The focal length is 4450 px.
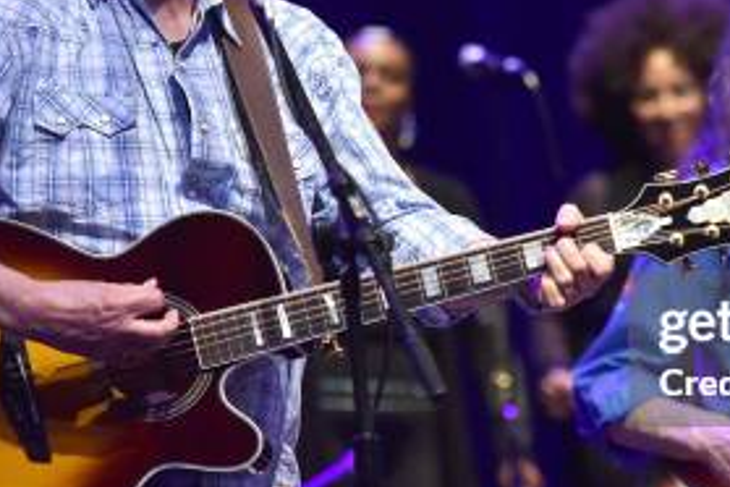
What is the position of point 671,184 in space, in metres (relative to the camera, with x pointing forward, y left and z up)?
(8.29, -0.57, 0.11)

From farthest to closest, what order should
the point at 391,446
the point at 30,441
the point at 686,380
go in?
1. the point at 391,446
2. the point at 686,380
3. the point at 30,441

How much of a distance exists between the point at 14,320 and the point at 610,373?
297 cm

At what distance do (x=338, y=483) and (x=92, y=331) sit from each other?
18.9ft

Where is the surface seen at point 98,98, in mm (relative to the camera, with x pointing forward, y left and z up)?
(7801, 467, 254)

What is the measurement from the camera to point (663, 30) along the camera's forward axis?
48.4 feet

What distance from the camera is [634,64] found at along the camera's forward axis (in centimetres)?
1463

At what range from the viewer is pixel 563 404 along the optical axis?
44.4ft

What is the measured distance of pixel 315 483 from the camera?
11081mm

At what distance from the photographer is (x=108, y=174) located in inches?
305

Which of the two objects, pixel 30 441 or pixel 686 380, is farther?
pixel 686 380

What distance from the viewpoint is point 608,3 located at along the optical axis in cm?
1681

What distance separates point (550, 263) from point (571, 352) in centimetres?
602

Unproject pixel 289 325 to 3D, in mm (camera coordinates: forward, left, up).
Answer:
(7775, 132, -144)

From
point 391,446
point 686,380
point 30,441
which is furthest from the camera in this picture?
point 391,446

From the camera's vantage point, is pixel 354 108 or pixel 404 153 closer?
pixel 354 108

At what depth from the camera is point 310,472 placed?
12.4 meters

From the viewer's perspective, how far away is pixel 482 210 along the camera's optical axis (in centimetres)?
1651

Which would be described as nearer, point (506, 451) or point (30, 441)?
point (30, 441)

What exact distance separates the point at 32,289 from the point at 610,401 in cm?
287

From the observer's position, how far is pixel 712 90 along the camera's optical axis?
10.8 m

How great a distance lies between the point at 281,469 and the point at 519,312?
9.45m

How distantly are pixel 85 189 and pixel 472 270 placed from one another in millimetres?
727
